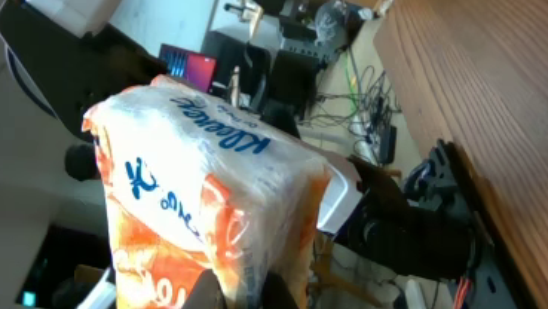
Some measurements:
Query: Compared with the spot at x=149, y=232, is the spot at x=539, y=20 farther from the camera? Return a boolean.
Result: true
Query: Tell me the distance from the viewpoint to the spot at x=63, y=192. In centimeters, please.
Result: 452.2
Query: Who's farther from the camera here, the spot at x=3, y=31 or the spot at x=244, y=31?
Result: spot at x=244, y=31
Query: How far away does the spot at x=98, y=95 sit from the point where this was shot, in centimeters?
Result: 33.7
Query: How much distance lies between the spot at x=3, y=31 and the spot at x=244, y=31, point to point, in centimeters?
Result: 345.8
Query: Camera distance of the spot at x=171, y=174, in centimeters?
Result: 9.8
